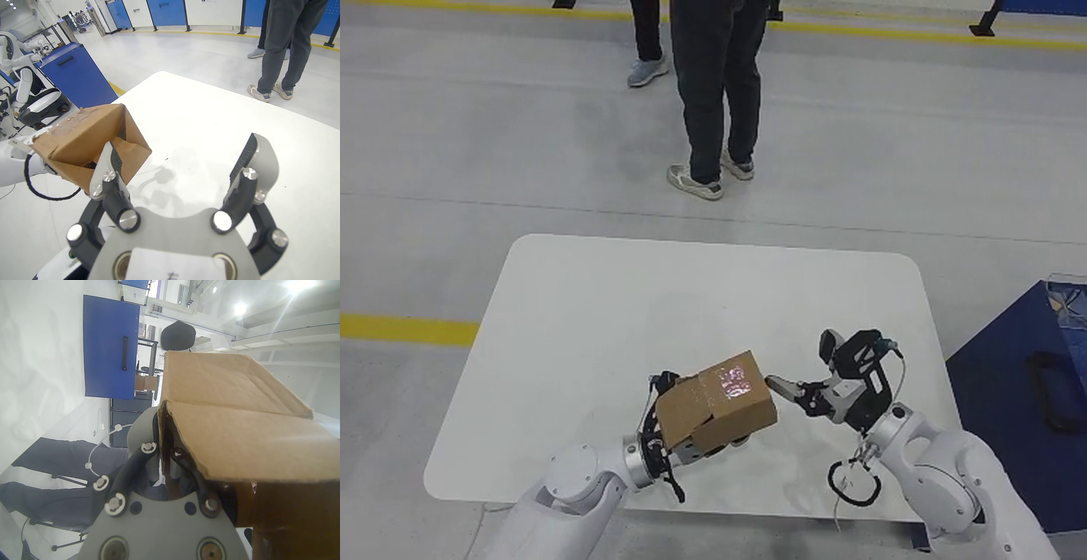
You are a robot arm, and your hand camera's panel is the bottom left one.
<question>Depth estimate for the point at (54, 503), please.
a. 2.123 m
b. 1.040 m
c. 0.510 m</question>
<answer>c</answer>
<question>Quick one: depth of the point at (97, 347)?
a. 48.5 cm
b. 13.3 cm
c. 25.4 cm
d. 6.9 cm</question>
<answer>a</answer>
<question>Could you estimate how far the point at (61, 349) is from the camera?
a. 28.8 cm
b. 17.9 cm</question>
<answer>a</answer>
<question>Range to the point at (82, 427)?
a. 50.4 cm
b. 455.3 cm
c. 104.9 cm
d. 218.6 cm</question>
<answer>d</answer>
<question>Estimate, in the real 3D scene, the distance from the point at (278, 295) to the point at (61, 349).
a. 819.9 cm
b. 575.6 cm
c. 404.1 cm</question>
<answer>b</answer>
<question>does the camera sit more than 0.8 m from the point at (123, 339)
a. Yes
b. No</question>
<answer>b</answer>
